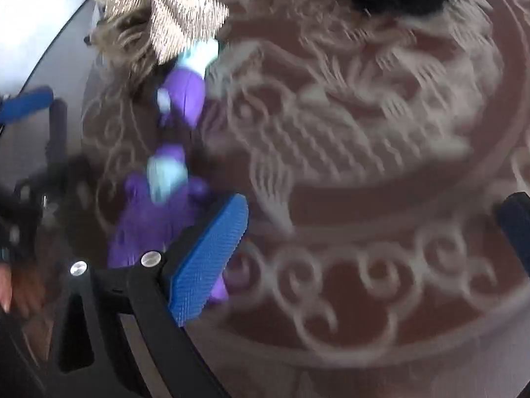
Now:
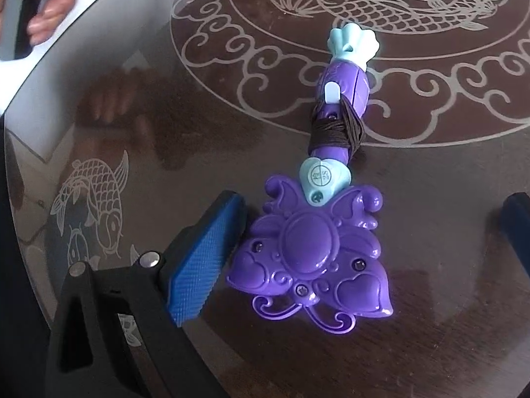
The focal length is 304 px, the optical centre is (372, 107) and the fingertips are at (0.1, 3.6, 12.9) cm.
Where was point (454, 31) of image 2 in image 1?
[422, 167]
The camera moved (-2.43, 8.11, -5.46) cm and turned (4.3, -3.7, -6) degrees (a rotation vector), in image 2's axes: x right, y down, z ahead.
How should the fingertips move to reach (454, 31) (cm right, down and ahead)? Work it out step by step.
Match in image 1: (422, 167)
Lens distortion: small
With the camera's turn undone = (422, 167) rotated by (-4.3, 3.7, 6) degrees = (436, 198)
Disparity in y = 198 - 31 = 167 px
Pixels from centre = 198 - 107 = 91 px
Depth = (focal length · move down - pixels from centre · move ahead) / disparity = (304 · 8.11 - 91 · (-5.46)) / 167 = (2465.44 - (-496.86)) / 167 = 2962.3 / 167 = 17.7 cm
Right of the camera ≈ 5.0 cm
Down from the camera ≈ -4.7 cm
From the fingertips = (right, down, depth) - fingertips = (5.0, -4.7, 17.7) - (0.1, 3.6, 12.9) = (4.9, -8.3, 4.8) cm
Between the fingers? no
